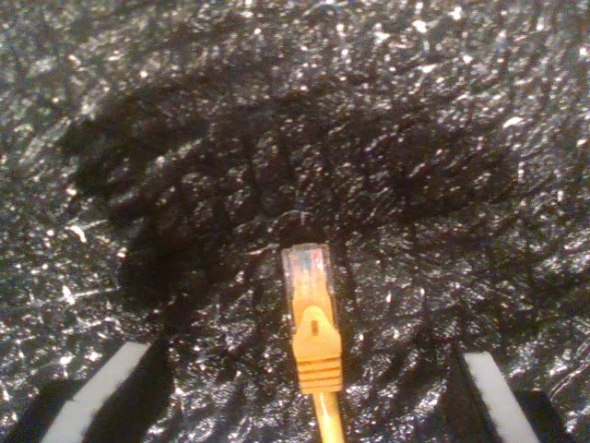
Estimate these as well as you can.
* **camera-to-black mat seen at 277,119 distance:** 13cm.
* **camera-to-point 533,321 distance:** 15cm.
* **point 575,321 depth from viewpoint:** 15cm.
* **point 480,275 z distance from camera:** 15cm.
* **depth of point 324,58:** 13cm.
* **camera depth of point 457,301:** 15cm.
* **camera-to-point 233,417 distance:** 16cm.
